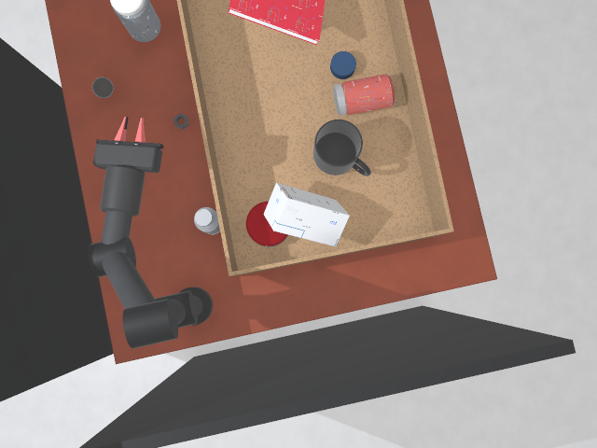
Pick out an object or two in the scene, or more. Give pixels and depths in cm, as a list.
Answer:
- bottle (207, 220): 110.9 cm
- cylinder (342, 64): 122.9 cm

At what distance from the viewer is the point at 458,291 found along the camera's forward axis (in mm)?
2099

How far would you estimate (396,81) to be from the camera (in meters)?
1.25

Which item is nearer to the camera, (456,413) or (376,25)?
(376,25)

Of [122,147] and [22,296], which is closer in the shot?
[122,147]

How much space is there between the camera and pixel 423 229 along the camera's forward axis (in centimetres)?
122.7

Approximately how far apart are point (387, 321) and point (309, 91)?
0.83m

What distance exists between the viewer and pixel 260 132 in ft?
4.07

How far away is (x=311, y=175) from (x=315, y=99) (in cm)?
15.0

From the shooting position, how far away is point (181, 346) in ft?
3.97

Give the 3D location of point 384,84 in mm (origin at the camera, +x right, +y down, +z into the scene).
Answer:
(161, -260, 1186)

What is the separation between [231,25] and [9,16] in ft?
4.22

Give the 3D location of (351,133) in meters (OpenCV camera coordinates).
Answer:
(0.100, -0.170, 1.200)

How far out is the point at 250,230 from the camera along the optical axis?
119.0 cm

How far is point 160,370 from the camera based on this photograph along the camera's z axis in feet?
6.80

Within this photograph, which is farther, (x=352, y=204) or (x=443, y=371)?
(x=352, y=204)

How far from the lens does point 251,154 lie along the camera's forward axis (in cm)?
123.7

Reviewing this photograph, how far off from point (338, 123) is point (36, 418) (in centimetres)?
151.9
